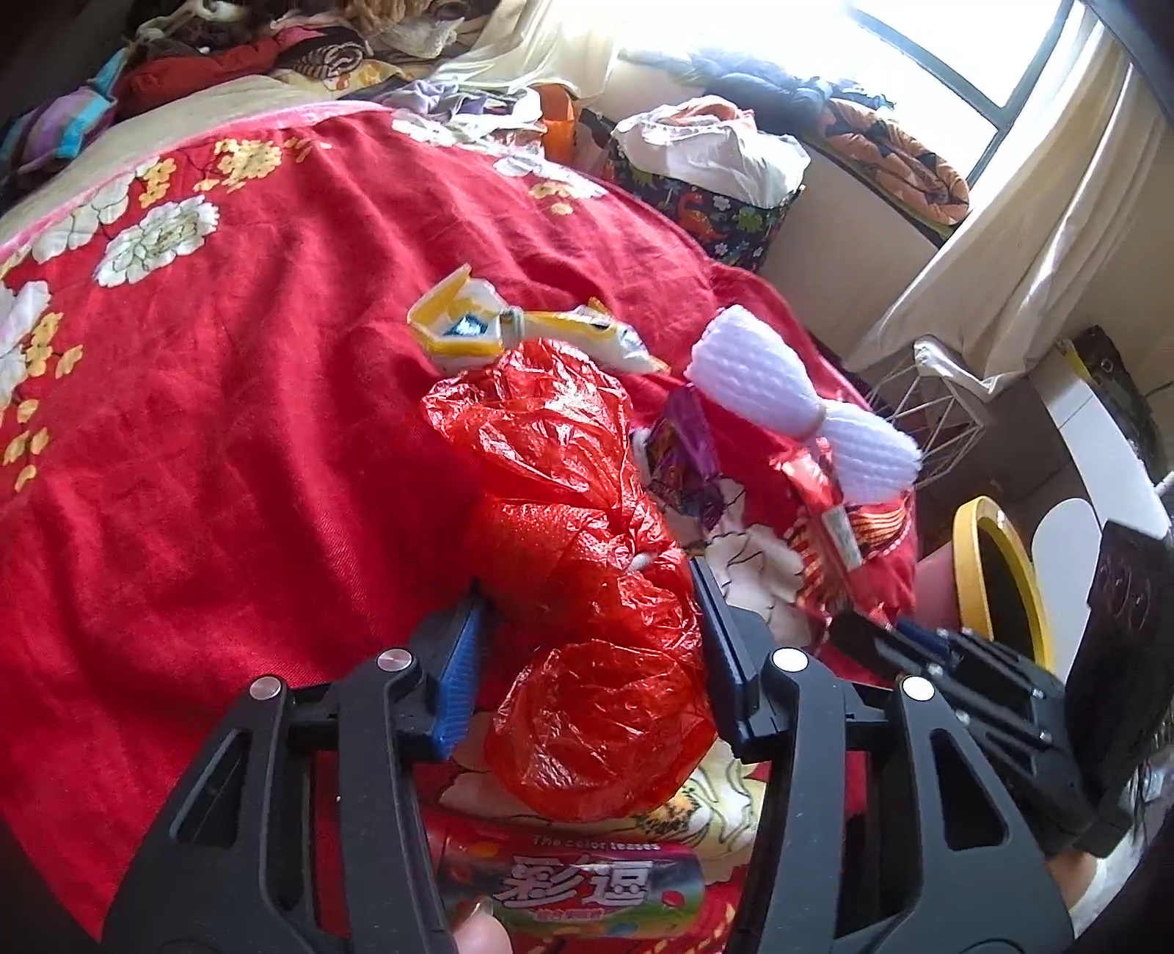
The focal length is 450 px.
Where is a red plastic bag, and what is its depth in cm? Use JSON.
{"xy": [601, 723], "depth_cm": 8.6}
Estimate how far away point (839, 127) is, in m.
0.916
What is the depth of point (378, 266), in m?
0.187
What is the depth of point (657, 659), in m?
0.091
